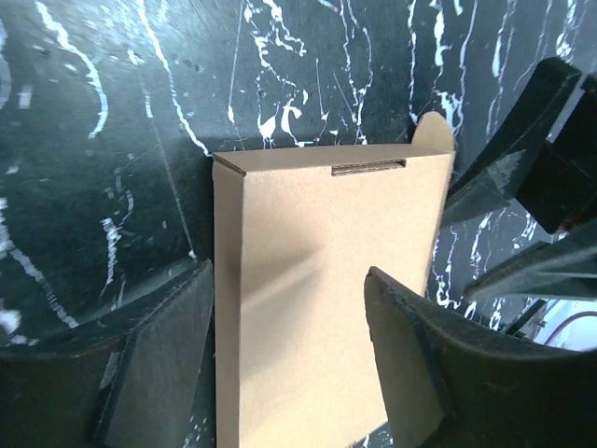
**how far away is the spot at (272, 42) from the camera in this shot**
15.3 centimetres

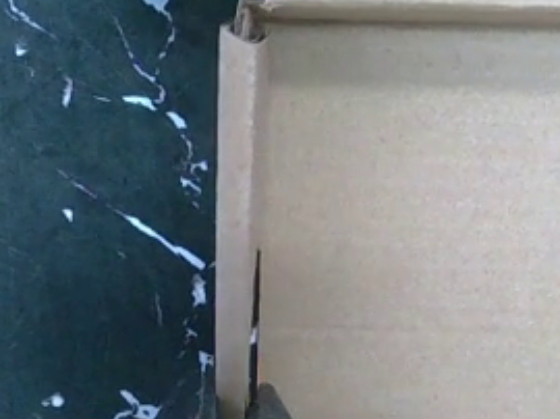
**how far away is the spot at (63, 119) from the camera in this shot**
14.5 centimetres

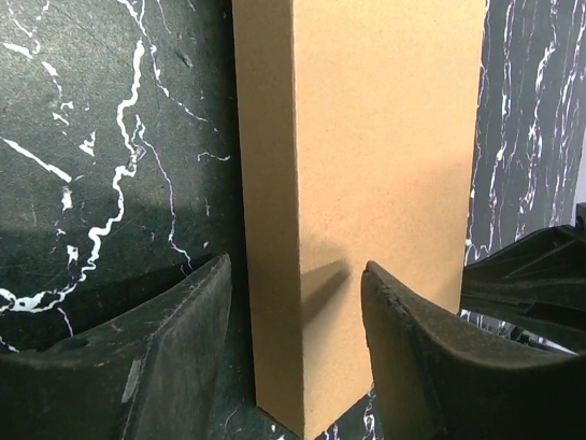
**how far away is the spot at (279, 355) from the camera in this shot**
15.2 centimetres

